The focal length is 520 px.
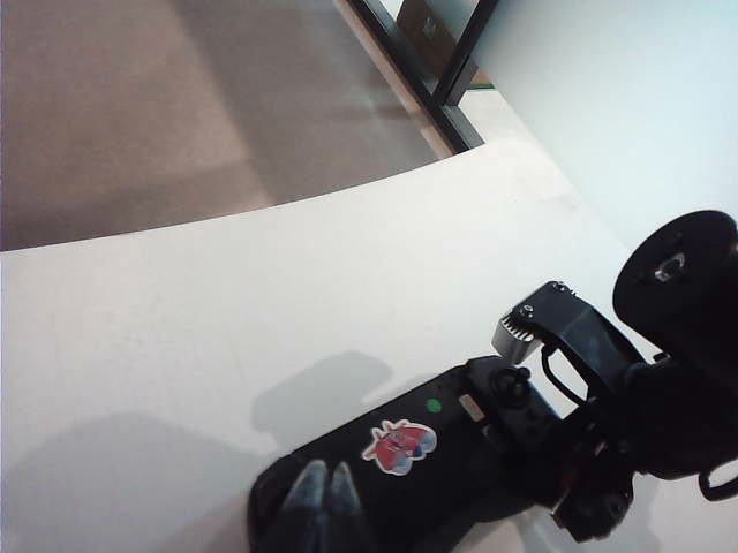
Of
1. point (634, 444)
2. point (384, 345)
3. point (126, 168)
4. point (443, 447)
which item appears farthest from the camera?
point (126, 168)

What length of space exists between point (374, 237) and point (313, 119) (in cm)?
128.1

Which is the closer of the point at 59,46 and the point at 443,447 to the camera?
the point at 443,447

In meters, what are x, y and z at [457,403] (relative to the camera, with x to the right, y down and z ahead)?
(0.055, 0.088, 0.366)

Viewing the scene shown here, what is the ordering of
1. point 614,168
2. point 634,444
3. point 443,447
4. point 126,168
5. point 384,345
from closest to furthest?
point 634,444 → point 443,447 → point 384,345 → point 614,168 → point 126,168

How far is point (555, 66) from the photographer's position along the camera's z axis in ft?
4.35

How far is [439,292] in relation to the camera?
0.46 metres

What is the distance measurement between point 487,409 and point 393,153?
4.622ft

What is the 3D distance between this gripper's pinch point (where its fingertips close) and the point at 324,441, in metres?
0.24

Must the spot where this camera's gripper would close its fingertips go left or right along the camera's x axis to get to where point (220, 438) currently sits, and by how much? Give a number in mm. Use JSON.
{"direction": "left", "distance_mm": 89}

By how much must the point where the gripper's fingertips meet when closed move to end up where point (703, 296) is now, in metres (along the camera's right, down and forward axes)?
(0.158, -0.029, 0.147)

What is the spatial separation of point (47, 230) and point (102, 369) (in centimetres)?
99.8

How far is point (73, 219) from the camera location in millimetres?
1178

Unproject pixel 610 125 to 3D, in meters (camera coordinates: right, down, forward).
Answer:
(0.527, -0.349, 1.197)

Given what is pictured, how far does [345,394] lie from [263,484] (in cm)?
9.8

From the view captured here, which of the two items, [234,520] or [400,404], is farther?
[400,404]

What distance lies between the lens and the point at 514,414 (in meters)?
0.36

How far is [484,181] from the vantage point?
56.4 cm

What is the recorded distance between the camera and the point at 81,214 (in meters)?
1.19

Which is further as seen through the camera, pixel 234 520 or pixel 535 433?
pixel 535 433

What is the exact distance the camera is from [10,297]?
32.7 cm

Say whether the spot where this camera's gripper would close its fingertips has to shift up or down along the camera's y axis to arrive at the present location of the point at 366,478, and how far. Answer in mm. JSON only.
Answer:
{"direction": "down", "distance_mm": 82}

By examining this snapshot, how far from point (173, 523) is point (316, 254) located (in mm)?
219

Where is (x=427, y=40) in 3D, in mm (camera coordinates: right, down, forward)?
(170, -838, 1855)

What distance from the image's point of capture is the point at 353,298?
42.0cm

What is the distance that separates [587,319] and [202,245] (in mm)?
275

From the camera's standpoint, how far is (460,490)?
1.074 feet
